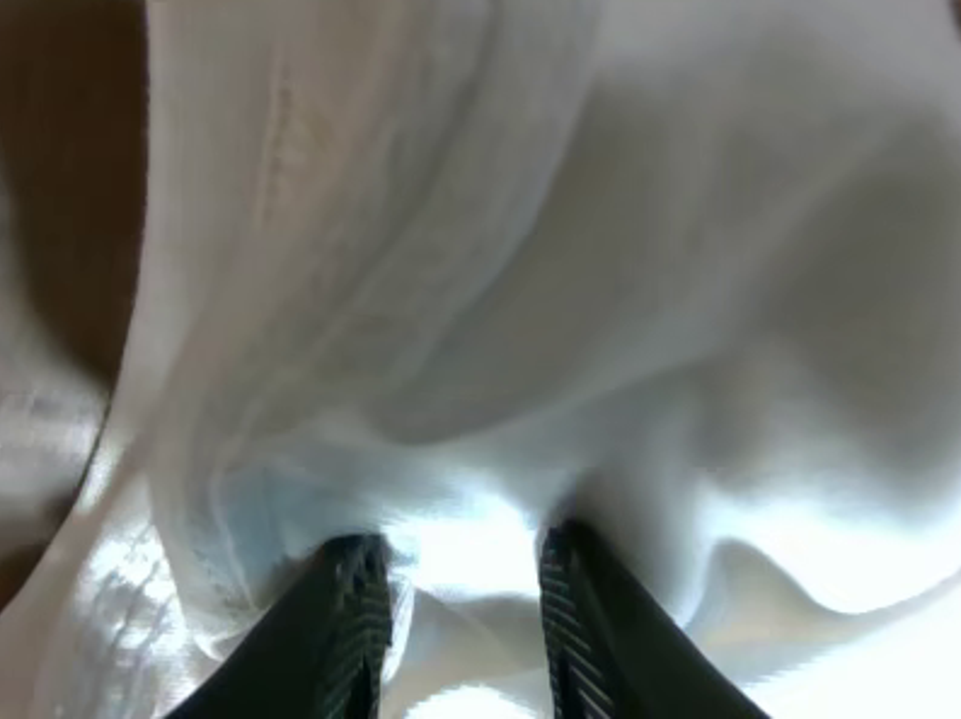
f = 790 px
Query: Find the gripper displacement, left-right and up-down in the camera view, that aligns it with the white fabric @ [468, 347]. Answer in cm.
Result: Right: 0.1 centimeters; up: 2.9 centimeters.
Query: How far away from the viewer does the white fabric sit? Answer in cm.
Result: 8.4 centimeters.
